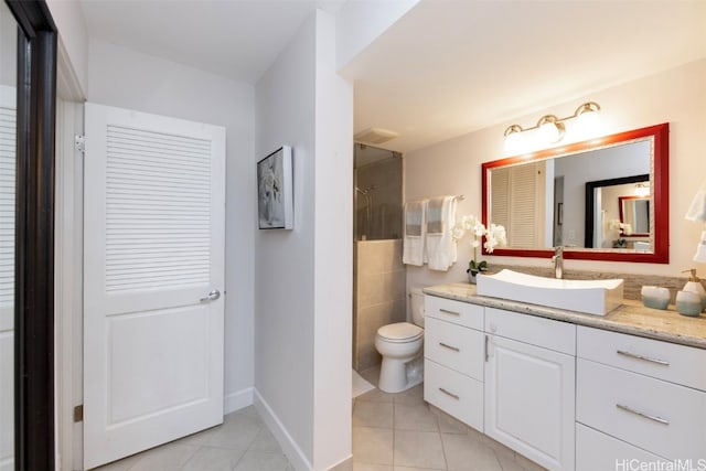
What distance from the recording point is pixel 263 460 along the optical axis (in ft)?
5.26

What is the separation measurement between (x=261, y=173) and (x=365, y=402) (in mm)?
1815

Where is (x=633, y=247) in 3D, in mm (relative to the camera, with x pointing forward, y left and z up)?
(1643, -1586, -69)

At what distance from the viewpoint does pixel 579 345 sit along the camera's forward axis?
1334mm

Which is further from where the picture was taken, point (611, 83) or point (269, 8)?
point (611, 83)

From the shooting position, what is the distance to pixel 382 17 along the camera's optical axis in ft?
3.88

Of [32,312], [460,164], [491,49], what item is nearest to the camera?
[32,312]

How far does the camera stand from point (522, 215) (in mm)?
2111

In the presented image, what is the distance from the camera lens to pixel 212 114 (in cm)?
199

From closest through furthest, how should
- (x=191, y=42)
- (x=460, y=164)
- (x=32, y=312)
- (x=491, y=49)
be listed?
(x=32, y=312) → (x=491, y=49) → (x=191, y=42) → (x=460, y=164)

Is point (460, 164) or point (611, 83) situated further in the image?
point (460, 164)

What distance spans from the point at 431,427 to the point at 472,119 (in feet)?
7.08

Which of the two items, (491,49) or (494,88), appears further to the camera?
(494,88)

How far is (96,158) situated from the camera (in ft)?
5.01

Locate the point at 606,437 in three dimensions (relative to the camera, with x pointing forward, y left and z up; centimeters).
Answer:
(125, -109, -87)

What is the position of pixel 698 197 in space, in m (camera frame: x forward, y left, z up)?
(1.29, -1.53, 0.17)

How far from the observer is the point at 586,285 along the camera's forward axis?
1.62 meters

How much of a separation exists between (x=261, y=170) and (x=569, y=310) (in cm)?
188

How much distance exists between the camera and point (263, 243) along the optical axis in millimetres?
1978

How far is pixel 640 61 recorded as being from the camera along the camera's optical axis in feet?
4.69

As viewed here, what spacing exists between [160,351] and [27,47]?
4.93 ft

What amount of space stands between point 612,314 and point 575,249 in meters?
0.61

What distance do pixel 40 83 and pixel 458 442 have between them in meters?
2.61
